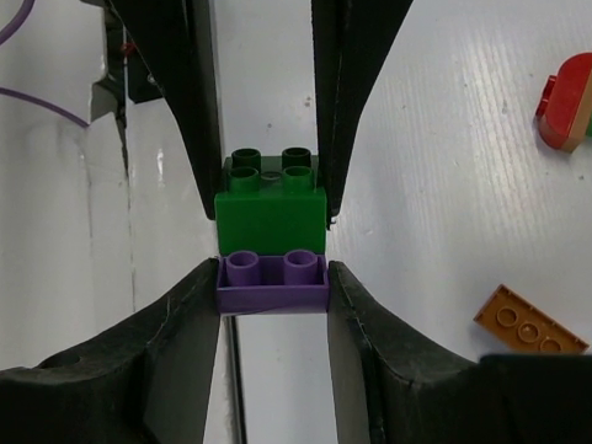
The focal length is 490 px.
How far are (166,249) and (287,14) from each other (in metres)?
0.245

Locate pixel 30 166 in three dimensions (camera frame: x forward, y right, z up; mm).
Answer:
(523, -292, 61)

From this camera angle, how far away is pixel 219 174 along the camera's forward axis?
0.141 metres

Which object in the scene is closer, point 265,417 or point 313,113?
point 265,417

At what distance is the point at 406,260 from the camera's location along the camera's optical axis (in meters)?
0.381

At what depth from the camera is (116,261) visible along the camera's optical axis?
46.6cm

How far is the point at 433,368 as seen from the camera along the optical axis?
2.79 inches

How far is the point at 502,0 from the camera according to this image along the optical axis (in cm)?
38.8

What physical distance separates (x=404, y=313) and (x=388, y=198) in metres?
0.091

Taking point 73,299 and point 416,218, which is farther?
point 73,299

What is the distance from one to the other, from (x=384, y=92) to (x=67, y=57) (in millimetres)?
361

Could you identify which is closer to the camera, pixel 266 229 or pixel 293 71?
pixel 266 229

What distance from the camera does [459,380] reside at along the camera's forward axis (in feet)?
0.130

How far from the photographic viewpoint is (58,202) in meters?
0.505

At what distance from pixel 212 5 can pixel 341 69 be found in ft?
1.332

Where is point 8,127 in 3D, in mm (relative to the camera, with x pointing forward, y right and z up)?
(541, -328, 108)

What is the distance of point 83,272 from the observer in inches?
18.96

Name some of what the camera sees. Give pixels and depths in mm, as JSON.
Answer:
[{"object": "purple lego", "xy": [272, 283], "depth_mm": 141}]
